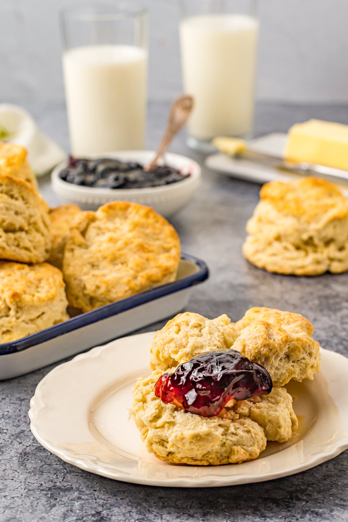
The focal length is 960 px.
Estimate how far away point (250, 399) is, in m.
0.44
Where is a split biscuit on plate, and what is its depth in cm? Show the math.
Pixel: (244, 336)
Edges: (155, 336), (317, 346)
Span in pixels = √((317 − 155)² + (346 − 336)²) = 162 px
True span ≈ 7.7 cm
Depth = focal length × true span / span in pixels = 960 × 7.7 / 162 = 45.6 cm
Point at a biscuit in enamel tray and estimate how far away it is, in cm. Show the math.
Pixel: (118, 254)
Edges: (64, 279), (173, 228)
Span in pixels = √((173 − 64)² + (279 − 228)²) = 120 px
True span ≈ 6.9 cm
Depth = focal length × true span / span in pixels = 960 × 6.9 / 120 = 55.2 cm
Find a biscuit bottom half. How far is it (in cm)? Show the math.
Pixel: (211, 431)
Edges: (136, 425), (295, 428)
Span in pixels = √((295 − 136)² + (428 − 425)²) = 159 px
True span ≈ 7.1 cm
Depth = focal length × true span / span in pixels = 960 × 7.1 / 159 = 42.9 cm
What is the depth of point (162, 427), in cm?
42.8
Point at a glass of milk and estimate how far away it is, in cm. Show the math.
Pixel: (105, 77)
Edges: (105, 6), (106, 151)
Span in pixels = √((106 − 105)² + (151 − 6)²) = 145 px
True span ≈ 12.3 cm
Depth = focal length × true span / span in pixels = 960 × 12.3 / 145 = 81.4 cm
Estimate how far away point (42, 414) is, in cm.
44.8
